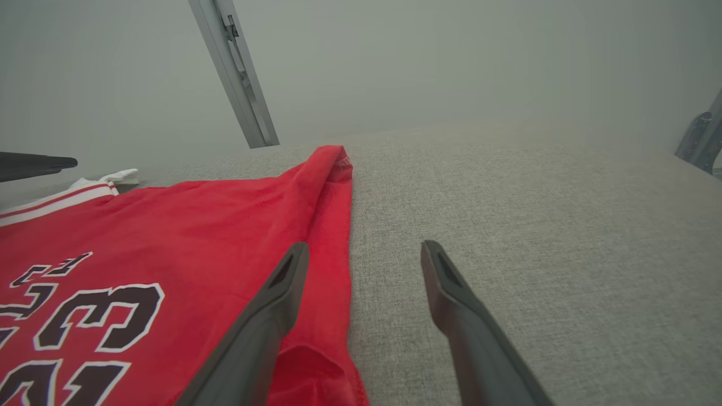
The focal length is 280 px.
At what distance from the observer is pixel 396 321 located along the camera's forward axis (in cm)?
13.6

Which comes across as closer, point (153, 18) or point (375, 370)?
point (375, 370)

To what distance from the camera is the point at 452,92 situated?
569 millimetres

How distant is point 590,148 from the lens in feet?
0.813

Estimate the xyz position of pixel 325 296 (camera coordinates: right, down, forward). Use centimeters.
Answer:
(-1.7, 3.5, 13.7)

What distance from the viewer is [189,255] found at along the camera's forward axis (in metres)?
0.178

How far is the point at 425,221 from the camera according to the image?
18.8 centimetres

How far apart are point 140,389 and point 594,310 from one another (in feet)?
0.700

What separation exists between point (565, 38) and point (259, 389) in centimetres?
70.9

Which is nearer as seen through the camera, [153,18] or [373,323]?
[373,323]

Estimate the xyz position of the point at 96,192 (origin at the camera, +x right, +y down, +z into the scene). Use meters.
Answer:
(-0.252, -0.033, 0.258)

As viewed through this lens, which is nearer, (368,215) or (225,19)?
(368,215)

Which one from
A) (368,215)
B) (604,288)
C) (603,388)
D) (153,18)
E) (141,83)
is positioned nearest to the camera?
(603,388)

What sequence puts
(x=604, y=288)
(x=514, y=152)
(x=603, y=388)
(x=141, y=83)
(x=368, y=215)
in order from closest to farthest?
(x=603, y=388), (x=604, y=288), (x=368, y=215), (x=514, y=152), (x=141, y=83)

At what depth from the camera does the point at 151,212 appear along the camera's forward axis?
0.229m

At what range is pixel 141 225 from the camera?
0.708ft

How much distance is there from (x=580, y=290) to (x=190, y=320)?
20.1cm

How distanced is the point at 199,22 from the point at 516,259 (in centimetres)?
64.0

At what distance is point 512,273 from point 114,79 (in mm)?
781

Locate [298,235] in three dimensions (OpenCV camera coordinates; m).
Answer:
(-0.037, 0.006, 0.168)

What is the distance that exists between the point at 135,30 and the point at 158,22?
52mm

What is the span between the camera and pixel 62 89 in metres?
0.558

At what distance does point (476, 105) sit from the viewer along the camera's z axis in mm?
584
